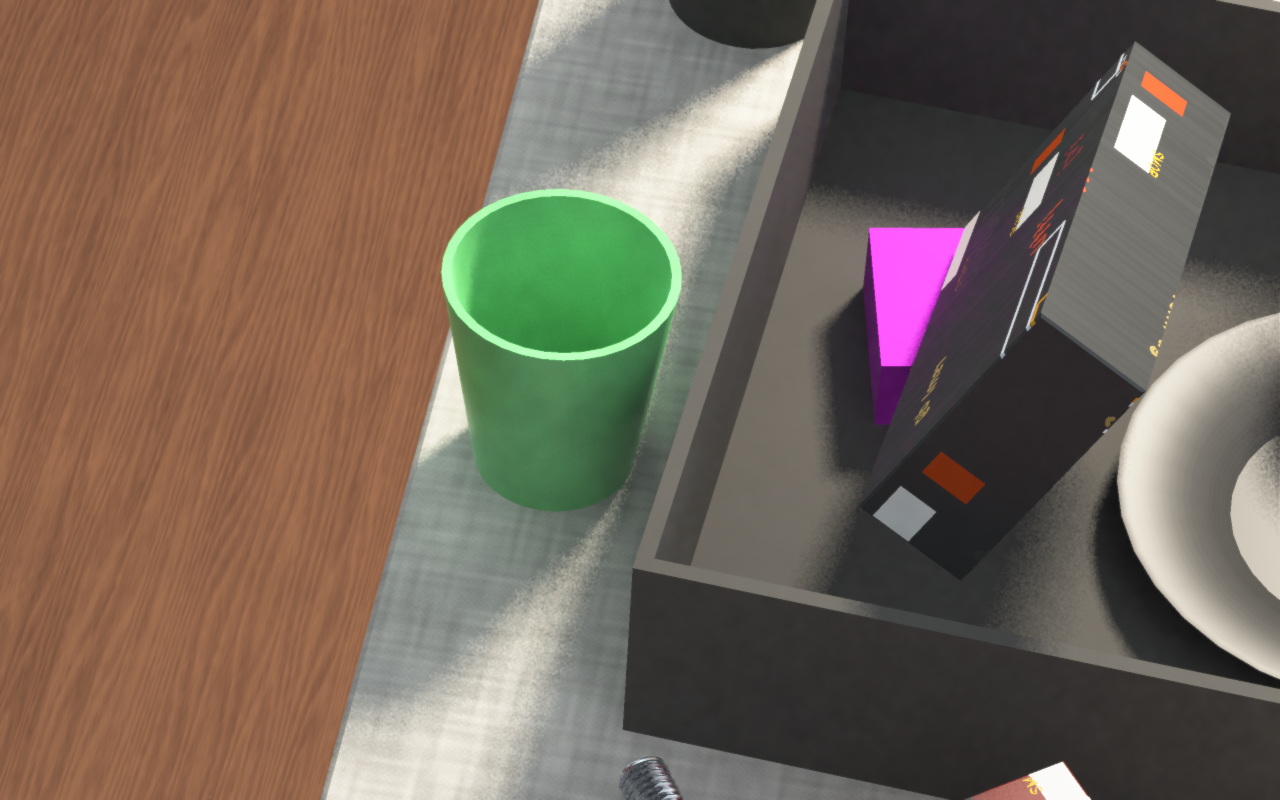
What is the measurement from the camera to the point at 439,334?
9.386 feet

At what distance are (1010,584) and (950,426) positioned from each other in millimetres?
117

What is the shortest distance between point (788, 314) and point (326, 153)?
4.424 feet

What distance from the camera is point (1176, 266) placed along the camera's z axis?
1491 mm

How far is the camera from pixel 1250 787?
4.810ft

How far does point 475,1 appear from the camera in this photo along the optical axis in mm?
3056

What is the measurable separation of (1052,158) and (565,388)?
17.4cm

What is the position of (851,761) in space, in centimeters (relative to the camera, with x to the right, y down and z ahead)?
(6.4, 10.9, 150.1)

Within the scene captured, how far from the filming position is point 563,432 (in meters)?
1.541

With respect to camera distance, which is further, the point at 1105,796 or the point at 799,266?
the point at 799,266

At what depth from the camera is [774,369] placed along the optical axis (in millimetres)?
1619

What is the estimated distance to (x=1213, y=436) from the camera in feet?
5.227

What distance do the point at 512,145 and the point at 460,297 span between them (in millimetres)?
151

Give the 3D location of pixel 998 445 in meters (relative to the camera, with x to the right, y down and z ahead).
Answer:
(0.105, 0.013, 1.456)

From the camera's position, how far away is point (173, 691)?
2.671 m

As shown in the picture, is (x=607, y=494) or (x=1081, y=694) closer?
(x=1081, y=694)

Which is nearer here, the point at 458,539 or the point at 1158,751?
the point at 1158,751
